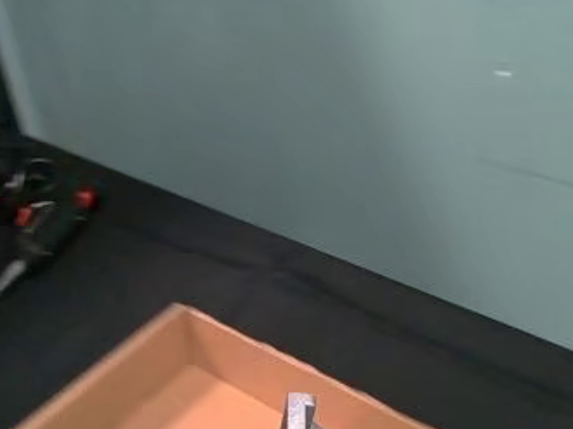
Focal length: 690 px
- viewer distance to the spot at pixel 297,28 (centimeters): 72
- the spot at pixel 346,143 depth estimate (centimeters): 76
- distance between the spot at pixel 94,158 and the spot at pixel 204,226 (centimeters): 63
